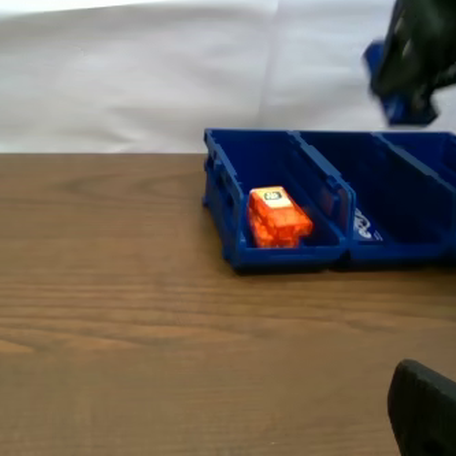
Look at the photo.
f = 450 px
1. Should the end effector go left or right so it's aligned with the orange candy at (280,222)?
That's right.
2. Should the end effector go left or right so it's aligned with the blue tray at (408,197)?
That's right.
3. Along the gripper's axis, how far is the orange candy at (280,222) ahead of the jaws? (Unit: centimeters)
Roughly 29.0 centimeters.
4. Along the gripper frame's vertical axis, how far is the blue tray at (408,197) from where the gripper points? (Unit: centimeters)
For the arm to point straight at the blue tray at (408,197), its up/down shift in gripper coordinates is 10.0 centimeters down.
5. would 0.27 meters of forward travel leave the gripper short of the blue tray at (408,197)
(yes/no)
Yes.
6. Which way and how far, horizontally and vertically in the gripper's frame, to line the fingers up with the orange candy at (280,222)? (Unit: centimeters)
It's 8.3 centimeters to the right and 10.4 centimeters down in the gripper's frame.
